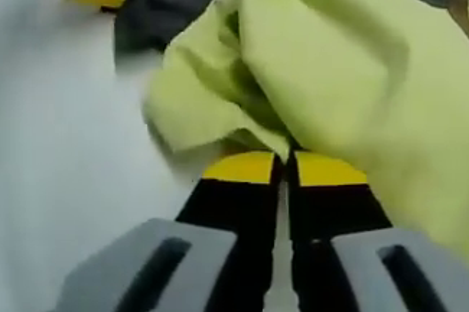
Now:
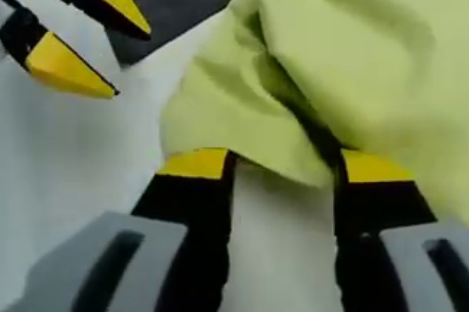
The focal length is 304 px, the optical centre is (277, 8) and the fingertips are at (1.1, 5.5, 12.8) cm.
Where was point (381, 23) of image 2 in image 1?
[359, 37]
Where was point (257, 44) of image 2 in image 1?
[236, 43]
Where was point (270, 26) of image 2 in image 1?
[246, 28]
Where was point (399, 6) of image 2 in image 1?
[378, 22]
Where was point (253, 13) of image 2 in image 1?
[232, 12]
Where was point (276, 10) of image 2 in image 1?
[254, 13]
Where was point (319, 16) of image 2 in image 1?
[298, 23]
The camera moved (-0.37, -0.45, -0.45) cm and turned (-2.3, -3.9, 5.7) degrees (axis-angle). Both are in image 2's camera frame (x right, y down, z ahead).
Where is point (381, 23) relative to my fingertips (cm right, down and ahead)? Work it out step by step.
Match in image 1: (359, 37)
Lens distortion: small
Without the rotation = (359, 37) rotated by (2.3, 3.9, -5.7) degrees = (383, 16)
Parallax in y = 16 − 23 = -7 px, too small to triangulate
Depth ≈ 15.1 cm
Right of the camera ≈ 5.4 cm
Down from the camera ≈ 0.8 cm
Offset = (right, down, depth) − fingertips = (5.4, 0.8, 15.1) − (1.1, 5.5, 12.8) = (4.3, -4.7, 2.3) cm
Is that point where the fingertips would close? no
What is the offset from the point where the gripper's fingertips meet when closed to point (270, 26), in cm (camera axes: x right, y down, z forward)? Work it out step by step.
Match in image 1: (246, 28)
Lens distortion: small
Without the rotation = (246, 28) rotated by (2.3, 3.9, -5.7) degrees = (268, 18)
Parallax in y = 18 − 26 = -8 px, too small to triangulate
Depth ≈ 14.7 cm
Right of the camera = (x − centre x) × depth / focal length = (270 − 277) × 14.7 / 304 = -0.3 cm
Down from the camera = (y − centre y) × depth / focal length = (26 − 8) × 14.7 / 304 = 0.9 cm
Offset = (right, down, depth) − fingertips = (-0.3, 0.9, 14.7) − (1.1, 5.5, 12.8) = (-1.4, -4.6, 1.9) cm
Is that point where the fingertips would close? no
